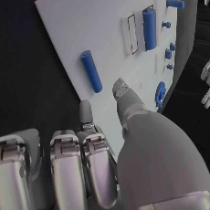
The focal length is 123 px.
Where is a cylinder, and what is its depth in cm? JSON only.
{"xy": [92, 69], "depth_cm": 14.9}
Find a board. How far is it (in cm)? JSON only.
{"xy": [89, 9], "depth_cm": 12.9}
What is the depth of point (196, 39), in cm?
121.2
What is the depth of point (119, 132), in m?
0.29
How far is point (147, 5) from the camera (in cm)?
20.4
